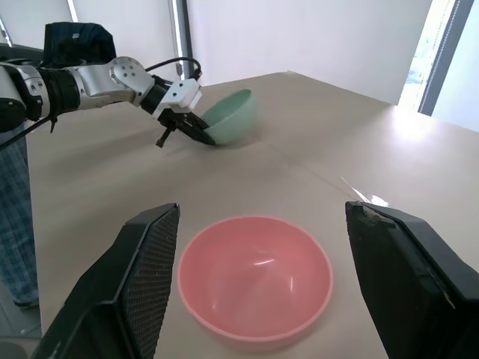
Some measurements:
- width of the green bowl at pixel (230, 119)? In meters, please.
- 0.109 meters
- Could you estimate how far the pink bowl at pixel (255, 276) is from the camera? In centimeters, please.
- 30.6 centimeters
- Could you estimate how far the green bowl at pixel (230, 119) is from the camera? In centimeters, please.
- 50.5 centimeters
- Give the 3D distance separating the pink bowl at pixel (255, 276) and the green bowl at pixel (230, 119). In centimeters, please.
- 28.6 centimeters
